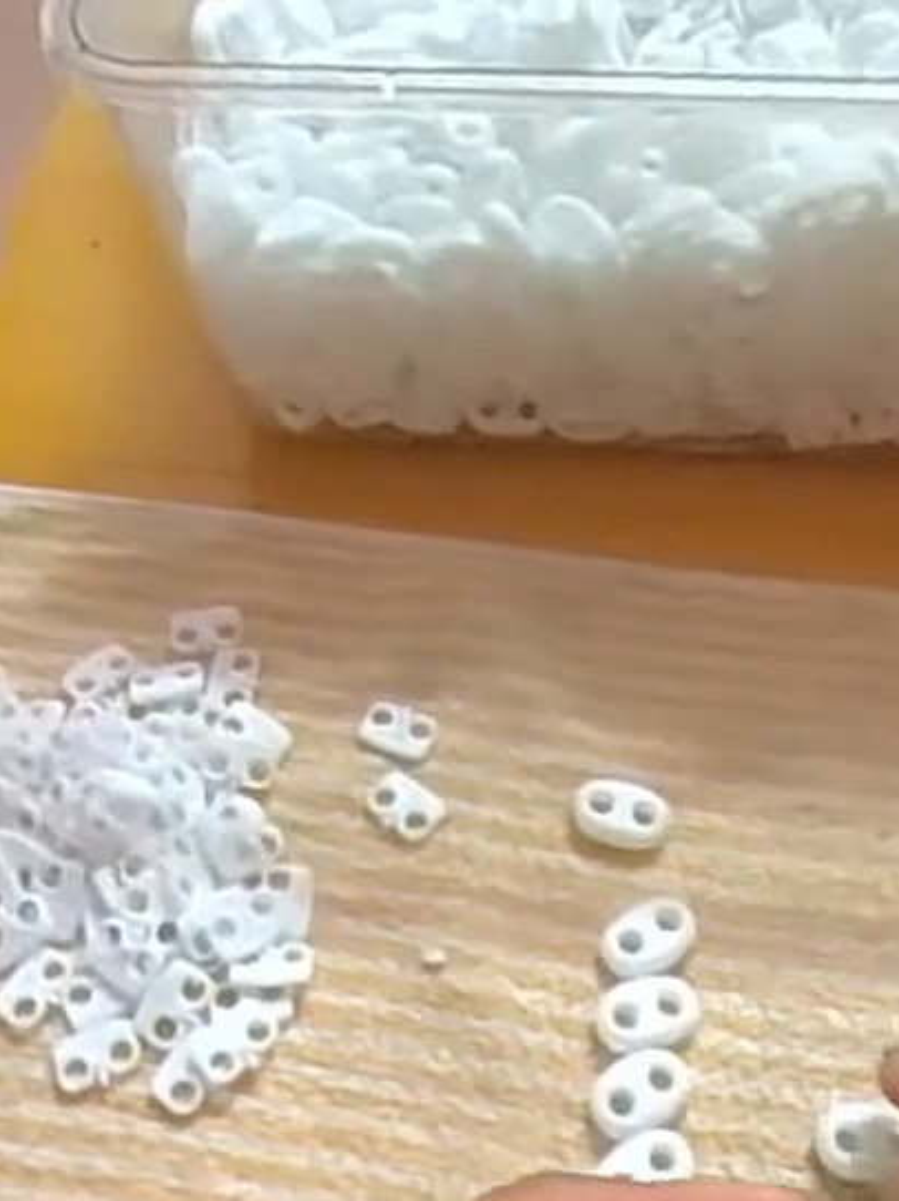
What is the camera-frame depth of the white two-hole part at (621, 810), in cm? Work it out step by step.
Opposite edges: (572, 814), (672, 814)
Real size across the view ≈ 2.3 cm
Size in pixels = 672 - 572 = 100 px
Focal length ≈ 1600 px
Depth = focal length * real size / size in pixels = 1600 * 2.3 / 100 = 36.8 cm
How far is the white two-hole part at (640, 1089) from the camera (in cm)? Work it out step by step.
Opposite edges: (589, 1094), (690, 1093)
Real size across the view ≈ 2.1 cm
Size in pixels = sqrt((690 - 589)^2 + (1094 - 1093)^2) = 101 px
Depth = focal length * real size / size in pixels = 1600 * 2.1 / 101 = 33.3 cm
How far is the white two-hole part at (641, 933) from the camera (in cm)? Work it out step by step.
Opposite edges: (599, 939), (695, 939)
Real size across the view ≈ 2.2 cm
Size in pixels = 695 - 599 = 96 px
Depth = focal length * real size / size in pixels = 1600 * 2.2 / 96 = 36.7 cm
